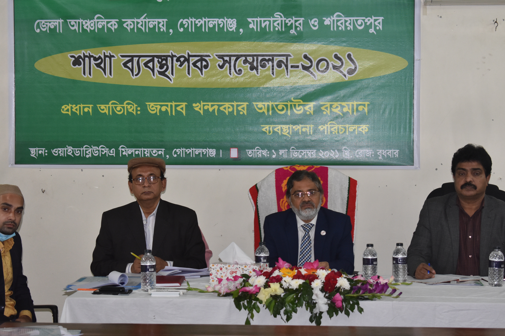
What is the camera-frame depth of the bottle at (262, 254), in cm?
546.0
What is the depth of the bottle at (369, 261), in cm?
532.0
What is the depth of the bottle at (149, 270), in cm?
507.0
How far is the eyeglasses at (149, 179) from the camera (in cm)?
561.0
